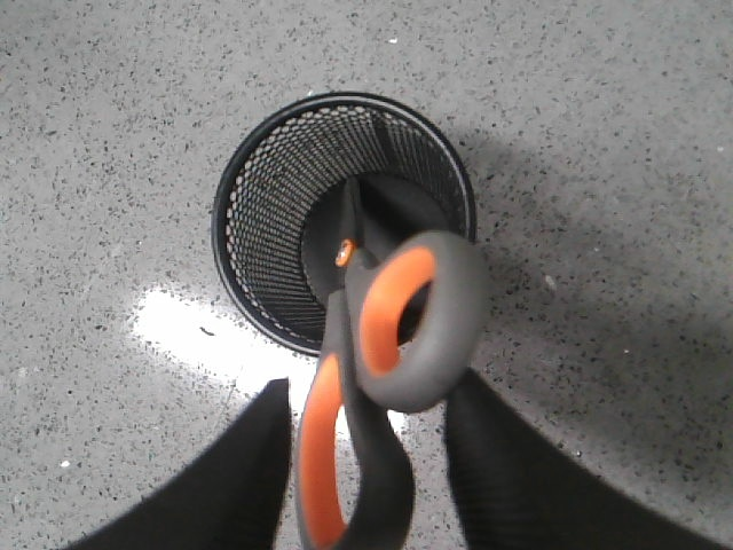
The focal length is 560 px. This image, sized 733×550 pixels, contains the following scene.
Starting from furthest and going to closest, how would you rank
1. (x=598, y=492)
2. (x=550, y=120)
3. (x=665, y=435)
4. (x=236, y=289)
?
(x=550, y=120)
(x=665, y=435)
(x=236, y=289)
(x=598, y=492)

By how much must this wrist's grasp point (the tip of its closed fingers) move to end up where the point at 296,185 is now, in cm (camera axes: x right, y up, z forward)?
(-3.3, 6.5, 12.4)

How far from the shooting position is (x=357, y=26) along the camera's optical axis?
0.29m

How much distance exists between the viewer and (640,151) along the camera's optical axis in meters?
0.26

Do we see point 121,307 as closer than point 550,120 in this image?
No

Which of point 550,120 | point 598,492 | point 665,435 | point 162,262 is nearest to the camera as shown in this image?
point 598,492

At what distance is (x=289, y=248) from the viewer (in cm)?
26.0

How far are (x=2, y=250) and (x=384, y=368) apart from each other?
0.29 meters

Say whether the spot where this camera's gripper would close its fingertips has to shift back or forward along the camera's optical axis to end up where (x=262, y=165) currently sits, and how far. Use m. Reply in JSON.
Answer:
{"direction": "forward", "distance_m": 0.086}

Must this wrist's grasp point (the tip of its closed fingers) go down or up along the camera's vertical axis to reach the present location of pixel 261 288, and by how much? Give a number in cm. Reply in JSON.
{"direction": "up", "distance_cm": 2.2}

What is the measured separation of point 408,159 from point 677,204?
12.9cm

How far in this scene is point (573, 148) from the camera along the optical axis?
0.27 meters

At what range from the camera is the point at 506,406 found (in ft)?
0.32

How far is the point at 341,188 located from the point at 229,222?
3.61 inches

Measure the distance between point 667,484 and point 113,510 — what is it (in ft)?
0.86

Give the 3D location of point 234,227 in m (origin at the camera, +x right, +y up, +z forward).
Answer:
(-0.048, 0.013, 0.198)

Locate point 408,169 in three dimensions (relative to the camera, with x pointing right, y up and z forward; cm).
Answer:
(1.6, 4.1, 24.7)

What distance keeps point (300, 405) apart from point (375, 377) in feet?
0.60

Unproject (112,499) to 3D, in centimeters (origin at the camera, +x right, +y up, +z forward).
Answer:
(-12.9, -11.8, 28.3)

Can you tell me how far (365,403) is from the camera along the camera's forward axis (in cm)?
10.8

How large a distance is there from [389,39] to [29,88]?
202mm

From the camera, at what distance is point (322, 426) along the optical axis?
126 mm

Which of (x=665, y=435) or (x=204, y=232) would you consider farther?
(x=204, y=232)

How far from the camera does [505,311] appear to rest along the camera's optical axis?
265 millimetres

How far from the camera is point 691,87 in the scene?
0.26 meters

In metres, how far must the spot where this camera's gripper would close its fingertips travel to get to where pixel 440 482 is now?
0.16
